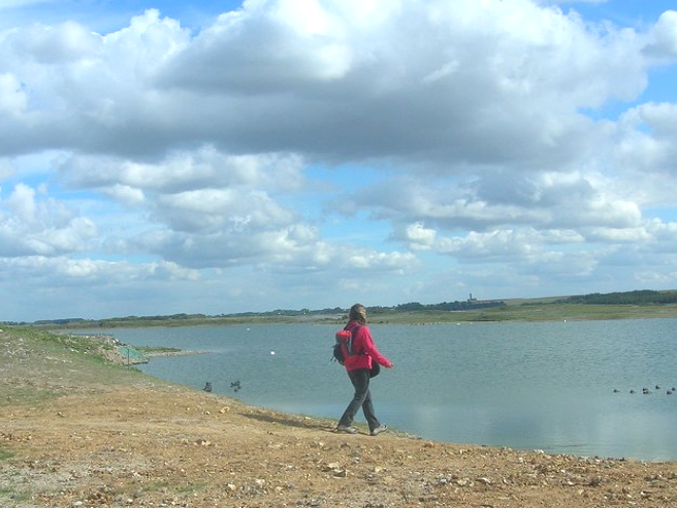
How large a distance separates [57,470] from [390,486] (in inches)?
162

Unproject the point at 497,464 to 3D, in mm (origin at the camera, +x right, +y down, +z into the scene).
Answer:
(2024, 2667, 10327)

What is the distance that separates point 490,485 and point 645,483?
173 cm

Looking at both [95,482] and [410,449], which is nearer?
[95,482]

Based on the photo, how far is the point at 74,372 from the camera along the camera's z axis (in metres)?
24.1

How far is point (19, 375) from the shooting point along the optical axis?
2233 centimetres

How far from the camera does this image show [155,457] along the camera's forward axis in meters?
10.5

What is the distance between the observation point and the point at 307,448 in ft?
36.5

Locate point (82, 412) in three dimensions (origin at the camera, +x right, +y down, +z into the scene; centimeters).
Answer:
(-472, 292, 1499)

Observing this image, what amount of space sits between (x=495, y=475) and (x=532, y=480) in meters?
0.44

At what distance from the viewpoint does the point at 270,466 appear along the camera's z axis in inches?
392

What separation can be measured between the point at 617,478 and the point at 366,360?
17.9ft

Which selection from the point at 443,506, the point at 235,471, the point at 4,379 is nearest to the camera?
the point at 443,506

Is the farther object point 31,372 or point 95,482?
point 31,372

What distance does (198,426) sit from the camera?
13.3 metres

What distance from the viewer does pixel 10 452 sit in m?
10.8

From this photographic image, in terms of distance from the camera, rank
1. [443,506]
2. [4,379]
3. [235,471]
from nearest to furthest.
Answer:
[443,506] < [235,471] < [4,379]

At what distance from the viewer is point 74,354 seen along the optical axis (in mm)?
29646

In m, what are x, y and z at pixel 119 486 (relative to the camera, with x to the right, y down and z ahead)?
(-2.45, 2.60, 9.10)

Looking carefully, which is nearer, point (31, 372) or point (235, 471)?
point (235, 471)

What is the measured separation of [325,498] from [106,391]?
1206cm

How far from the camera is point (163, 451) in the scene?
1085 centimetres

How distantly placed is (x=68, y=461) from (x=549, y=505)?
19.6ft
